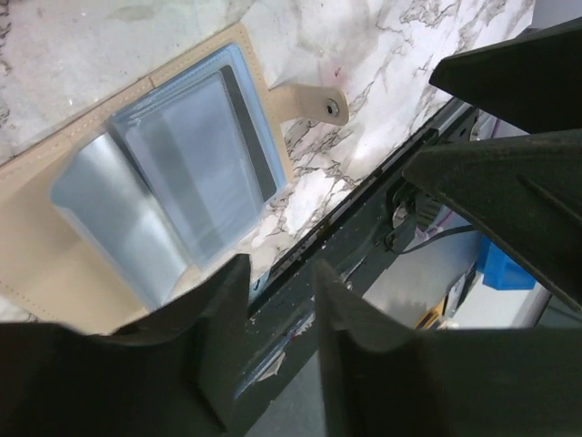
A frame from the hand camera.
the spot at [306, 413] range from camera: 427 mm
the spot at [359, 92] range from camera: 272 mm
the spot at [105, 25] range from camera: 139 mm
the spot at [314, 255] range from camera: 316 mm
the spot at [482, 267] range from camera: 767 mm
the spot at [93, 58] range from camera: 140 mm
